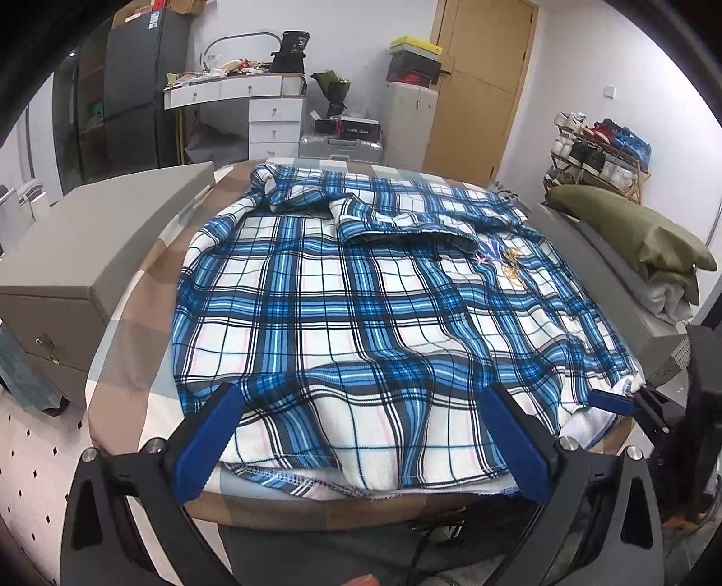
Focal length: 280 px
Operator: How long would a straight line from the plaid shirt located at [362, 316] to pixel [539, 289] be? No need to be exact. Say it as you would aloud.
Robot: Twenty-six centimetres.
Operator: In this picture, how far from the camera is the plaid shirt located at [362, 316]? No need to be exact. Say it as you would aloud.
Robot: Twenty-four centimetres.
Operator: distance from the tabletop located at [135, 360] to pixel [396, 299]? No need to be exact. Say it as you would aloud.
Robot: Twenty-three centimetres.
